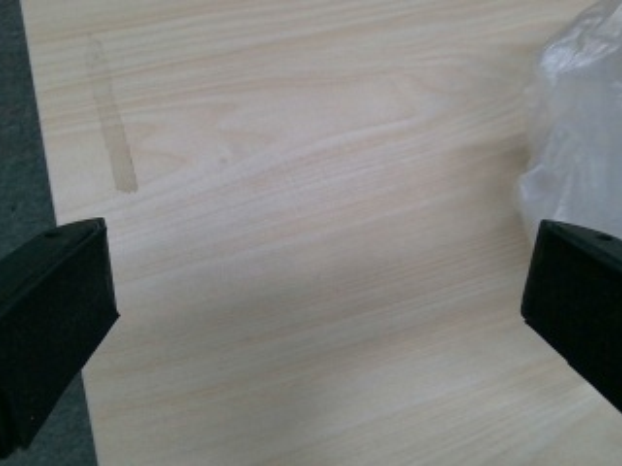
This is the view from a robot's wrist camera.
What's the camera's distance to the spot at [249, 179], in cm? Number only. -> 19.1
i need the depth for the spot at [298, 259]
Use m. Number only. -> 0.183
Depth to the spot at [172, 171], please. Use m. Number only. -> 0.187
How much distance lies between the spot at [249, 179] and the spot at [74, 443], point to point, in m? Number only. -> 0.681
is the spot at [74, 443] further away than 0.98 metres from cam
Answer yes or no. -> No.
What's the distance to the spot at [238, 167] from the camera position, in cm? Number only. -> 19.2
